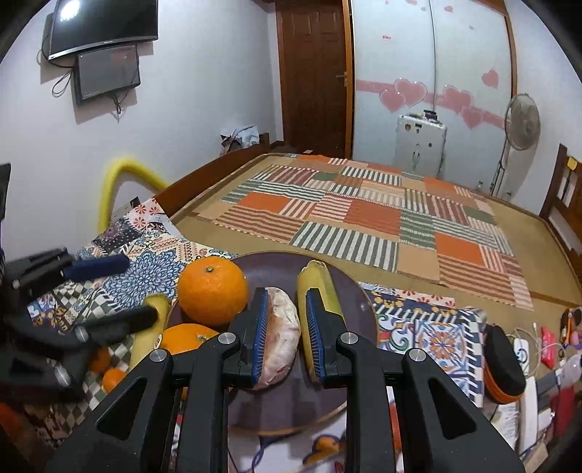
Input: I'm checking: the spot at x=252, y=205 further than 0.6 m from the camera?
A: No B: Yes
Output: B: Yes
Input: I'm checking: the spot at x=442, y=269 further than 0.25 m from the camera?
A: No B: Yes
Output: B: Yes
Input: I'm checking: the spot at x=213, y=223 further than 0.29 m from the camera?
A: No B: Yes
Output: B: Yes
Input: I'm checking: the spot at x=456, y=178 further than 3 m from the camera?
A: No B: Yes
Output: A: No
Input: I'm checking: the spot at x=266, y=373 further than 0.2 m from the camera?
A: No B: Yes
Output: A: No
